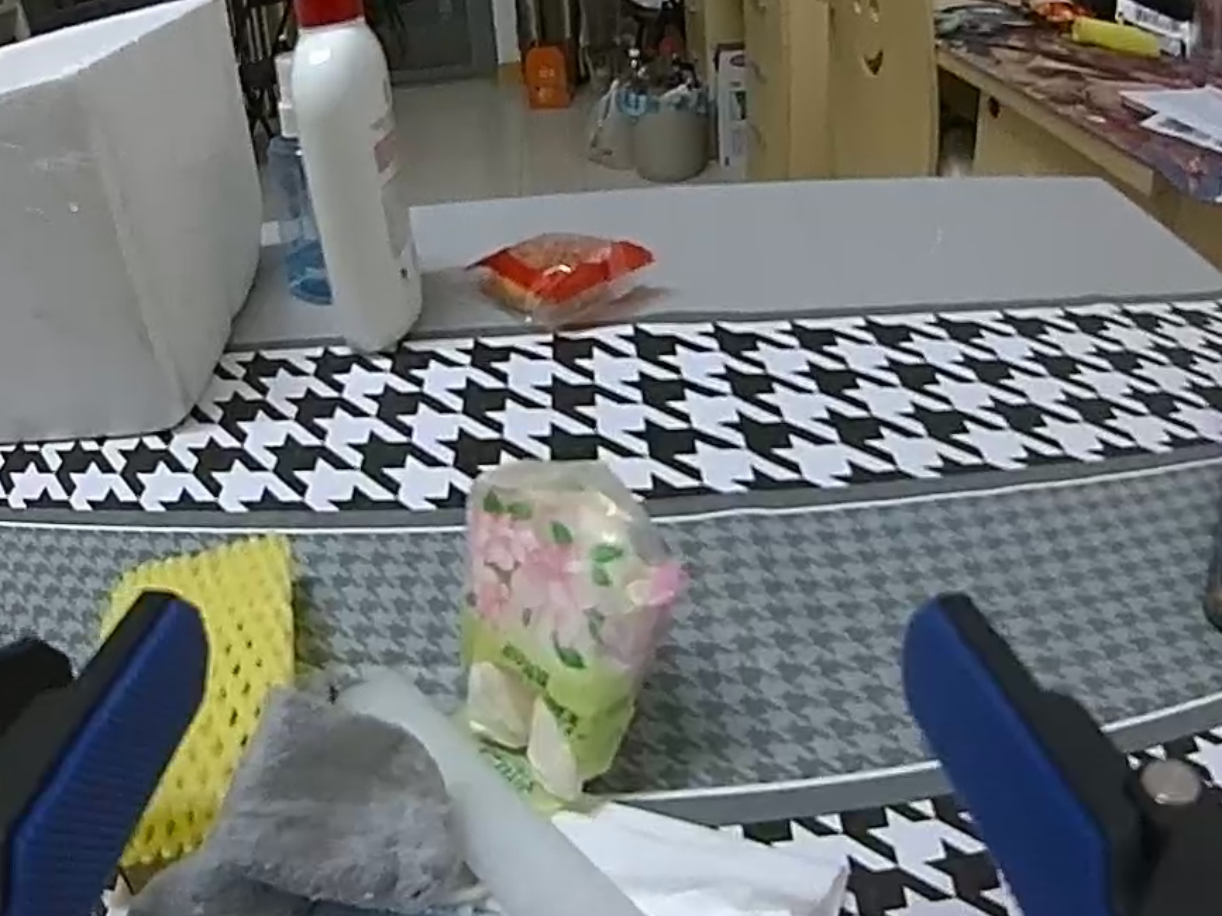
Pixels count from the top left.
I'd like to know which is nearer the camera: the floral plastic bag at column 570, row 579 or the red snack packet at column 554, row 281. floral plastic bag
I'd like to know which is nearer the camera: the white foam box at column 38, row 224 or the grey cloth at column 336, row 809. grey cloth
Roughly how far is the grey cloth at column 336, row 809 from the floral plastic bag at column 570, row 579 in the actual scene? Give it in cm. 6.9
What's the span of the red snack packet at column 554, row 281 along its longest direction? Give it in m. 0.074
